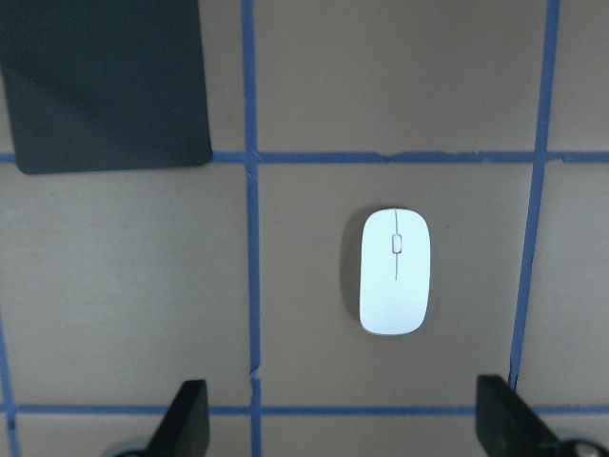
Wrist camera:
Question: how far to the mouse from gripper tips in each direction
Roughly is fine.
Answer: right: 59 mm, up: 27 mm and forward: 201 mm

